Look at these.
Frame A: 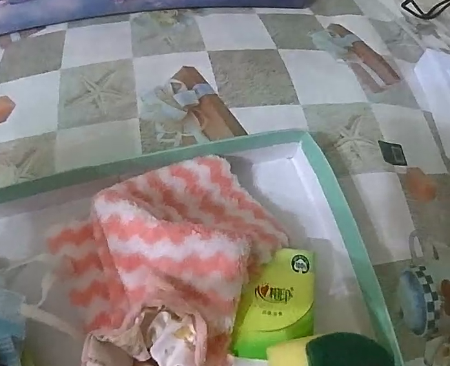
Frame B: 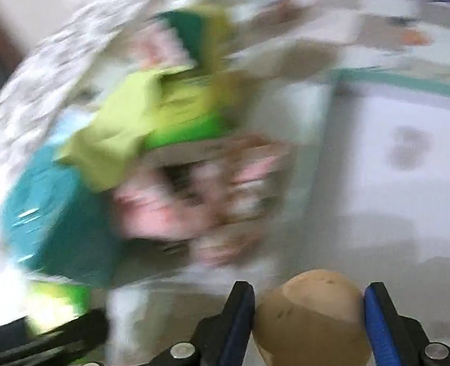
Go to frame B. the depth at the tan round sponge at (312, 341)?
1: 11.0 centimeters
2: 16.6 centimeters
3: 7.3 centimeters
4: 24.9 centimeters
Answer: 1
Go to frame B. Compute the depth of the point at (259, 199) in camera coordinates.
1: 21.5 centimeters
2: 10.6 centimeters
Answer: 1
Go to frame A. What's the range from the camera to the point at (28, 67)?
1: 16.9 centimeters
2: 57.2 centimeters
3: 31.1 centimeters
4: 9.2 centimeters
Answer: 3
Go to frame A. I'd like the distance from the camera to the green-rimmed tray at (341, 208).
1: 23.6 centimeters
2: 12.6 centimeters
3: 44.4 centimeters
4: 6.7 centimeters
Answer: 1
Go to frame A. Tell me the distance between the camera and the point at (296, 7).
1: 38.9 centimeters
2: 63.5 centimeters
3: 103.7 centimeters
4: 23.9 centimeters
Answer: 1
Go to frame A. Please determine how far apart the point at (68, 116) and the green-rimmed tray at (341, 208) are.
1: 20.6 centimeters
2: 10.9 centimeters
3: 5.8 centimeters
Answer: 1
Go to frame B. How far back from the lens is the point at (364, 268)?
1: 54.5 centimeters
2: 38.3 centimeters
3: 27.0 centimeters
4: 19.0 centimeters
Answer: 4
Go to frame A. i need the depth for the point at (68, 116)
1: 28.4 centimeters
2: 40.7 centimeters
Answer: 1
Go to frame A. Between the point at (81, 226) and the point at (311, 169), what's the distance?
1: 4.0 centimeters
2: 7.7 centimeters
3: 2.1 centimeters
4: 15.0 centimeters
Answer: 4
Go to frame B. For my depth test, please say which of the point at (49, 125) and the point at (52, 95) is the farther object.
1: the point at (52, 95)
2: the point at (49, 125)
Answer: 1
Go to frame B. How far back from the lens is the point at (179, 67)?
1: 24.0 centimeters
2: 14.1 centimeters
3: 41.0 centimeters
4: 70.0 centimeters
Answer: 1
